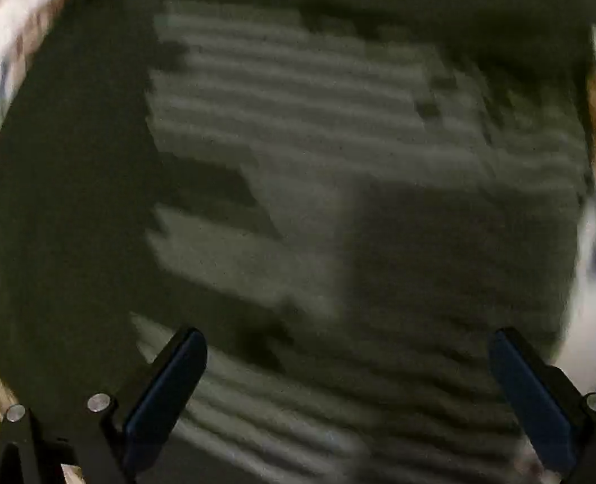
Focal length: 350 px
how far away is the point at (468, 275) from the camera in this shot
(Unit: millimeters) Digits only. 163
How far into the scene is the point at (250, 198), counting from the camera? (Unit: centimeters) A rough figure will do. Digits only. 19
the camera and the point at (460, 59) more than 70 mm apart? Yes
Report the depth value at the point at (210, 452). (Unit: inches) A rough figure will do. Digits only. 7
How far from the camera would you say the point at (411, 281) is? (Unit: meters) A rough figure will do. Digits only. 0.17
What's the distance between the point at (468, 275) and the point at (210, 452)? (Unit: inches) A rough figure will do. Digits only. 7
